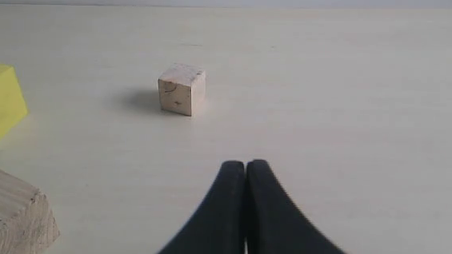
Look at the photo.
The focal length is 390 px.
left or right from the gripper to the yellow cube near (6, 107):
left
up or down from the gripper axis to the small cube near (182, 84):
down
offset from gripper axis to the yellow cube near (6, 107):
left by 23.5 centimeters / down by 9.2 centimeters
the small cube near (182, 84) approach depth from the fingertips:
28.9 centimeters
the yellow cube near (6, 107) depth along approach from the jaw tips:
26.8 centimeters
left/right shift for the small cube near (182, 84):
left by 6.0 centimeters
